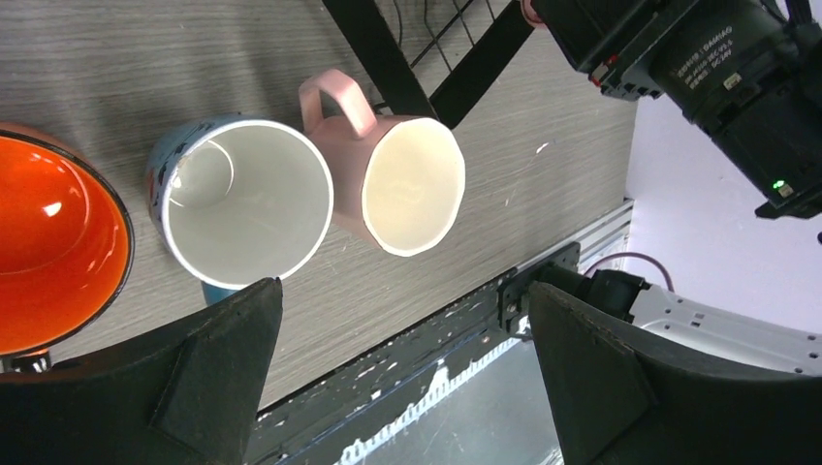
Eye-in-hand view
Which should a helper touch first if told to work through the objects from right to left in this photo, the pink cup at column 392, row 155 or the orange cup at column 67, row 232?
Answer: the pink cup
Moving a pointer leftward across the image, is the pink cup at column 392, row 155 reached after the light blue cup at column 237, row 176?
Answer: no
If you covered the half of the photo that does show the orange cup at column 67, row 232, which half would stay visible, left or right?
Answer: right
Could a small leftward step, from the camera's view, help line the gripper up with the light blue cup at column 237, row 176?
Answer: yes
